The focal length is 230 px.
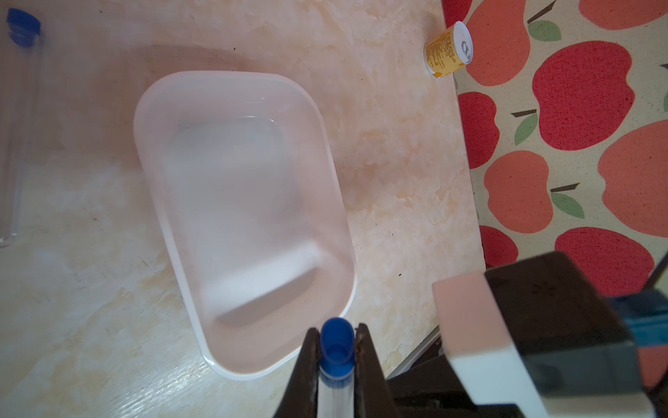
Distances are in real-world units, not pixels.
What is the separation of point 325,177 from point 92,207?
0.207m

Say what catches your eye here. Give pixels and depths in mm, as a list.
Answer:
- tube (333, 395): 64 mm
- tub (231, 74): 200 mm

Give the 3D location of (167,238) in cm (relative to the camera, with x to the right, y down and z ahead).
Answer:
(-11.7, 2.3, 16.8)

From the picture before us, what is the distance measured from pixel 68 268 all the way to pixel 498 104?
77.3 centimetres

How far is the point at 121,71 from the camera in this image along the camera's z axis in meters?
0.210

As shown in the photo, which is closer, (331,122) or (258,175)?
(258,175)

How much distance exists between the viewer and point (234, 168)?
0.257 meters

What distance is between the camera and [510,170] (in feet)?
1.874

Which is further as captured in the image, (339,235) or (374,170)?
(374,170)

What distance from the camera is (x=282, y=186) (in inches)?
11.34

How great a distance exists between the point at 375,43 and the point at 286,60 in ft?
0.611

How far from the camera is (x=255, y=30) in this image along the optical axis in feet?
0.931

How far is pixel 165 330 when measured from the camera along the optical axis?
217mm

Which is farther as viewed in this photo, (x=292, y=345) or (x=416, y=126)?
(x=416, y=126)

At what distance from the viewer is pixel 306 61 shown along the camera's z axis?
322 mm

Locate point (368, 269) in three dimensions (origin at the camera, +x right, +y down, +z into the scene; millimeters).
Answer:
(61, 94, 365)

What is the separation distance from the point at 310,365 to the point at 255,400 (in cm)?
25.8

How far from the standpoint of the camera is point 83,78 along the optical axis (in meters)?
0.196
